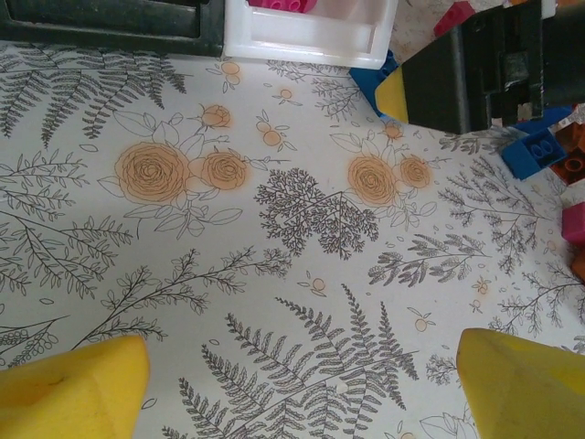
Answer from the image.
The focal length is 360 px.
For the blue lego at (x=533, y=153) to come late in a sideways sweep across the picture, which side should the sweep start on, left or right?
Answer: left
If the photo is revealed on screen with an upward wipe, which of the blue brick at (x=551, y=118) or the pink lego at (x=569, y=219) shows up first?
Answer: the pink lego
